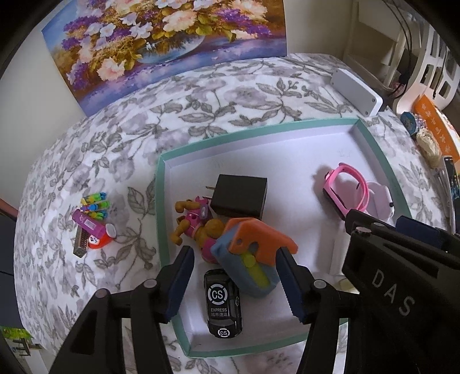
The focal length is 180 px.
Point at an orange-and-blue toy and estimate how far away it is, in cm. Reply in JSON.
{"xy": [253, 250], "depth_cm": 13.4}
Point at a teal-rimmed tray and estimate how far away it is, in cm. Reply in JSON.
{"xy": [258, 129], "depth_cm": 19.6}
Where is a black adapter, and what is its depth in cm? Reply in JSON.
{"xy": [240, 196], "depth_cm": 16.6}
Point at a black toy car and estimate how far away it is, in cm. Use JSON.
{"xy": [223, 302], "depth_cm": 13.3}
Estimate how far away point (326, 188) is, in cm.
17.1
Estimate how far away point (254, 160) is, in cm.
21.0
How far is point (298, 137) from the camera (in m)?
0.215
